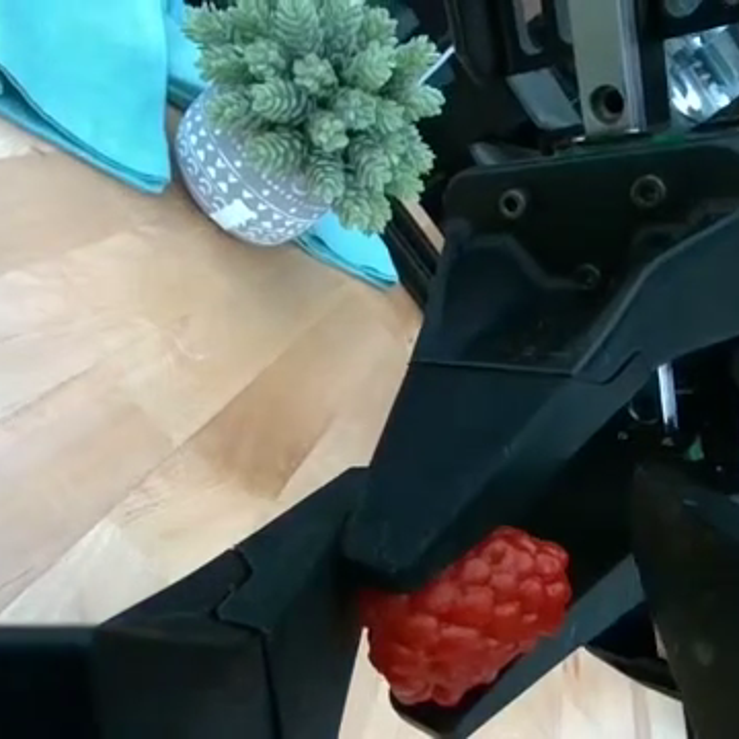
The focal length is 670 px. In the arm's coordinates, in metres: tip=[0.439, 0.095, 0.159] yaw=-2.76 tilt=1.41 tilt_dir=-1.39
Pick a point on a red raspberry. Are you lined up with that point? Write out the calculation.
Red raspberry: at (450, 629)
Going straight down, the gripper lands at: (488, 492)
Offset right in the image ~ -0.009 m
Offset up in the image ~ -0.030 m
Image right, in the arm's axes = (cos(yaw), sin(yaw)) = (cos(-2.76), sin(-2.76)) = (-0.928, -0.372)
Image up, in the arm's axes = (-sin(yaw), cos(yaw)) = (0.372, -0.928)
Move = offset right * image right + offset up * image up = -0.009 * (-0.928, -0.372) + (-0.030) * (0.372, -0.928) = (-0.003, 0.031) m
Target = tip + move = (0.439, 0.095) + (-0.003, 0.031) = (0.436, 0.126) m
Distance to move = sqrt((-0.003)**2 + 0.031**2) = 0.031 m
Lined up (within 0.02 m)? 0.031 >= 0.02, so no
